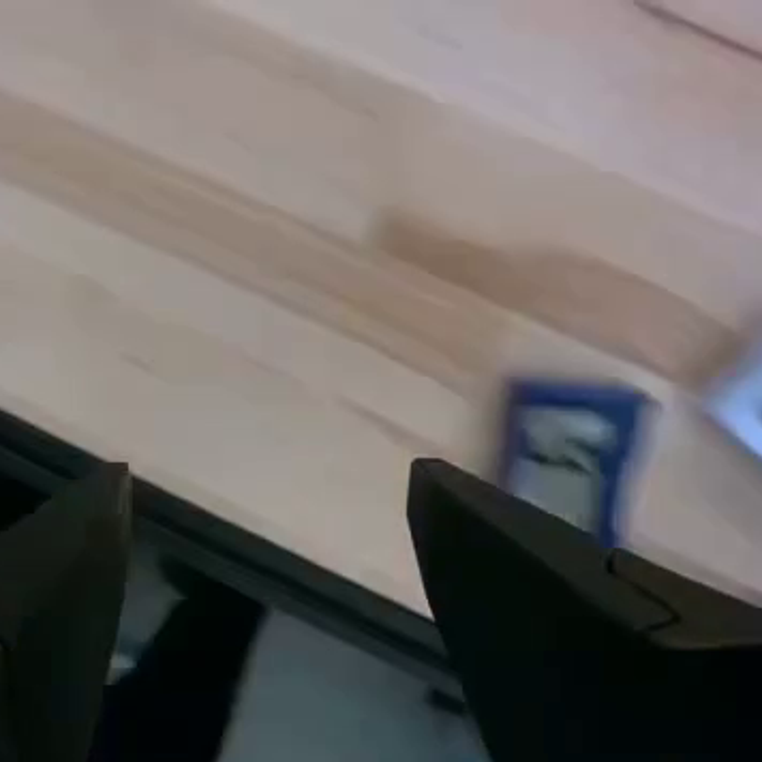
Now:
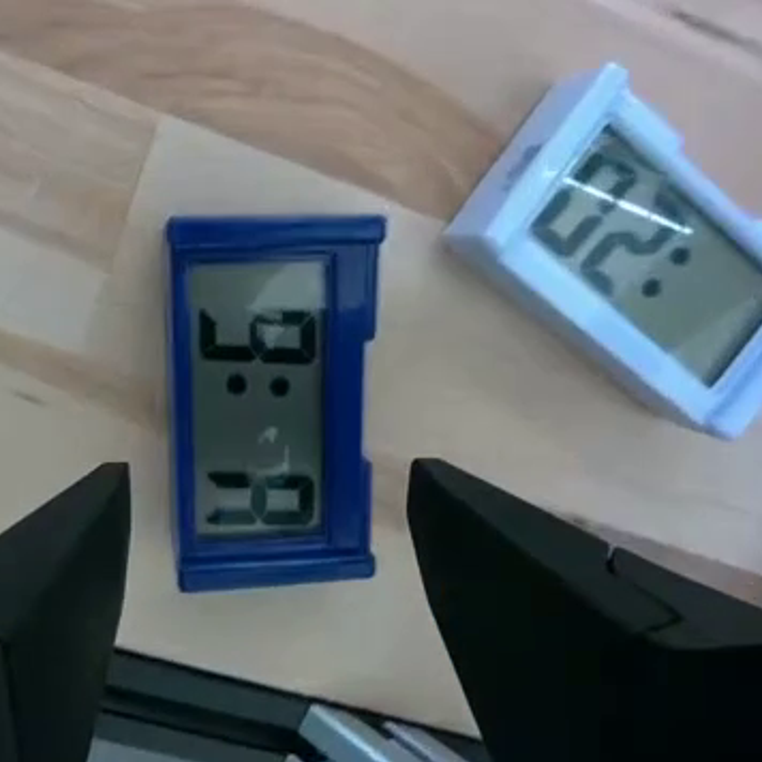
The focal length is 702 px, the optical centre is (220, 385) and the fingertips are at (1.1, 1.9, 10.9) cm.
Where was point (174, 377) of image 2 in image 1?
[500, 467]
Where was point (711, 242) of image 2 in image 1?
out of view
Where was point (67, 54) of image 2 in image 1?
[466, 277]
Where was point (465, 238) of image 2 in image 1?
[710, 411]
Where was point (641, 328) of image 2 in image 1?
out of view
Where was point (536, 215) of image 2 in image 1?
out of view
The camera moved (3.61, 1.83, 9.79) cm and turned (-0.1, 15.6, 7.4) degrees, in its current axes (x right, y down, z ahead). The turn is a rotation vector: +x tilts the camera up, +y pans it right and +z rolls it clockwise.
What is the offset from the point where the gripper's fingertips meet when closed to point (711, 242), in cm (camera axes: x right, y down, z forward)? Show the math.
Match in image 1: out of view, so can't triangulate
Depth: about 11.9 cm
Right of the camera: about 8.5 cm
Down from the camera: about -2.5 cm
Offset = (right, down, depth) - fingertips = (8.5, -2.5, 11.9) - (1.1, 1.9, 10.9) = (7.4, -4.4, 1.0) cm
Between the fingers? no
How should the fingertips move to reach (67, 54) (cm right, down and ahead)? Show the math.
Match in image 1: (466, 277)
Lens distortion: small
With the camera's turn undone = (466, 277) rotated by (0.1, -15.6, -7.4) degrees = (251, 264)
Shift in y = 264 - 54 = 210 px
Pixels from centre = 264 - 385 = -121 px
Depth = (focal length * move down - pixels from centre * move ahead) / shift = (702 * 1.83 - (-121) * 9.79) / 210 = (1284.66 - (-1184.59)) / 210 = 2469.25 / 210 = 11.8 cm
Right of the camera = (x - centre x) * depth / focal length = (67 - 220) * 11.8 / 702 = -2.6 cm
Down from the camera = (y - centre y) * depth / focal length = (54 - 385) * 11.8 / 702 = -5.6 cm
Offset = (right, down, depth) - fingertips = (-2.6, -5.6, 11.8) - (1.1, 1.9, 10.9) = (-3.7, -7.5, 0.9) cm
Between the fingers? no
